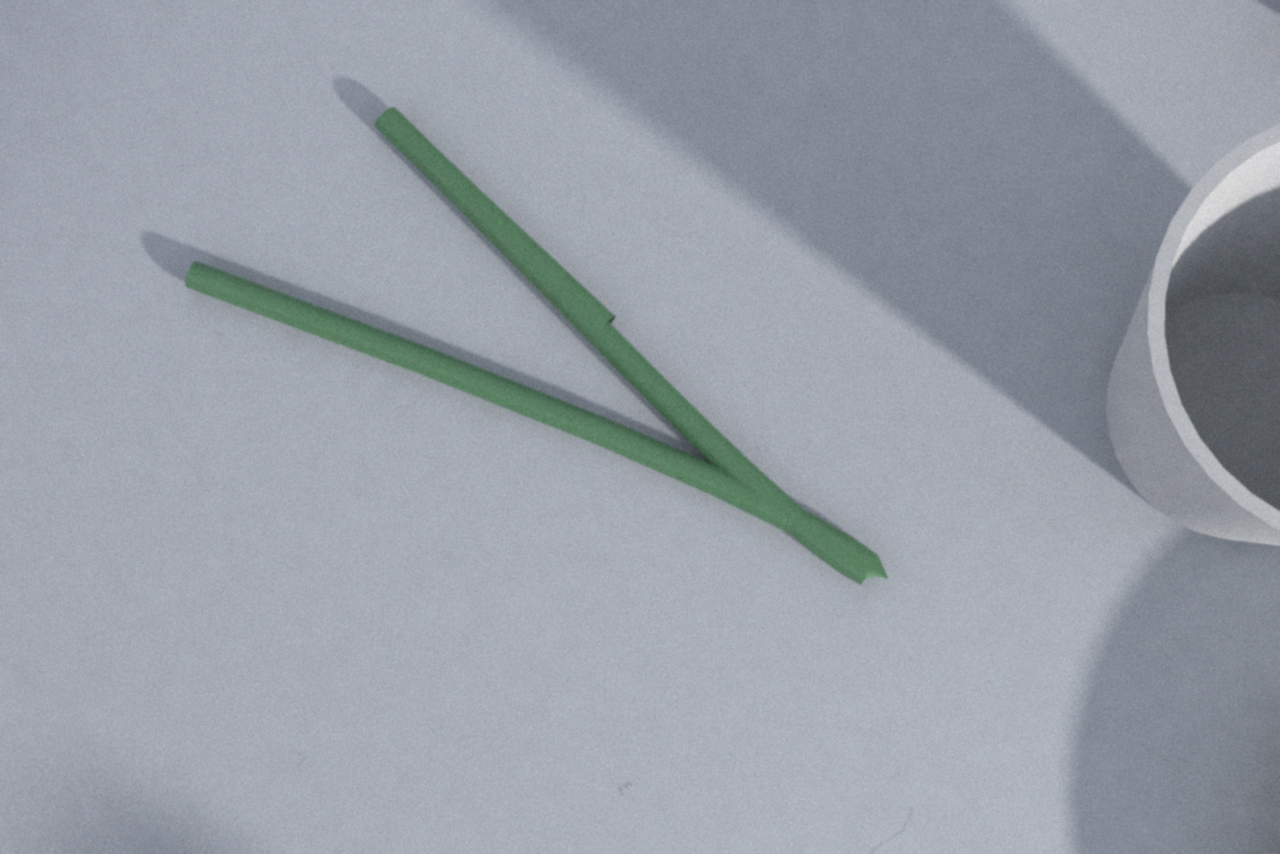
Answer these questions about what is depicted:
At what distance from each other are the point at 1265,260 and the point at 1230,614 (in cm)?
7.7

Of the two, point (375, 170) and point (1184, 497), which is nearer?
point (1184, 497)

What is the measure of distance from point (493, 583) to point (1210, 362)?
16.5 centimetres

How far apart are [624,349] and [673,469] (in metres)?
0.03

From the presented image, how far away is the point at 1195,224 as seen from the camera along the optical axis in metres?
0.40

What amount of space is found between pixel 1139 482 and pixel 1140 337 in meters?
0.07

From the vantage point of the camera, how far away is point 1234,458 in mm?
460

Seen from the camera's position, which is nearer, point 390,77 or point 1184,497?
point 1184,497

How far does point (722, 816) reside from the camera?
452 mm

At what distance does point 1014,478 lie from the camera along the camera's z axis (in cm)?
46.3

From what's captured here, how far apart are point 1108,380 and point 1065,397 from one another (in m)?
0.01

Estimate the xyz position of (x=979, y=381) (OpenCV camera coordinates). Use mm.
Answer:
(75, -10, 467)

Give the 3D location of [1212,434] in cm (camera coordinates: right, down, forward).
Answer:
(12.6, 0.2, 46.1)

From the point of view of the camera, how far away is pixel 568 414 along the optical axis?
1.506 feet

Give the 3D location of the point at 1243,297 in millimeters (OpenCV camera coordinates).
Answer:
(134, -29, 465)

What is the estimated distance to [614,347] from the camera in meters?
0.46

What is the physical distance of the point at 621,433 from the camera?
45.9cm

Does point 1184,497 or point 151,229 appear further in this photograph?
point 151,229

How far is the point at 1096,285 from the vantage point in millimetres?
470

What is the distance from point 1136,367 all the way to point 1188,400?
68 millimetres

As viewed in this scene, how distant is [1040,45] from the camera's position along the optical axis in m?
0.48
